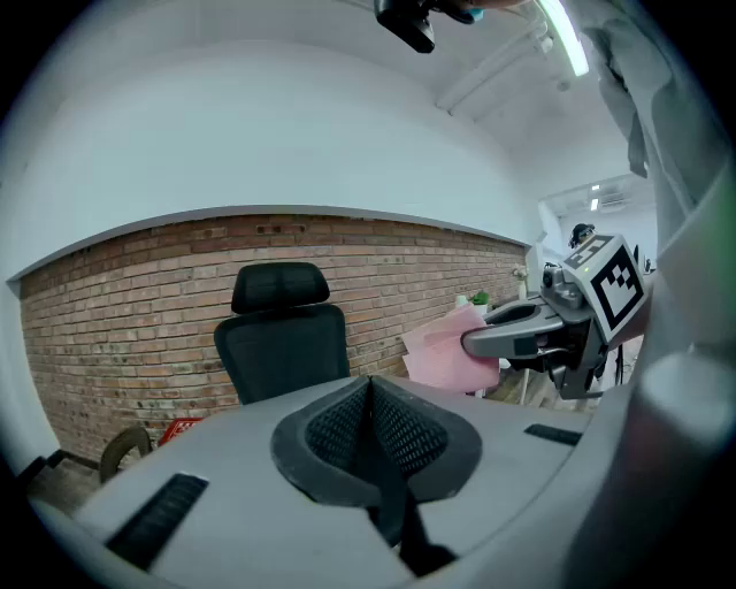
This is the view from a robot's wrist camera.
(1) Taking depth into account, what's the distance between the chair at column 281, row 333 and the cloth at column 443, row 346? Give it in millimeters. Number only.
Solution: 656
(2) Camera distance of the chair at column 281, row 333? Give it in millimeters. Number only.
Solution: 658
(3) depth from camera for the spot at column 396, row 185
Give it in millimeters. Number only.
Solution: 884
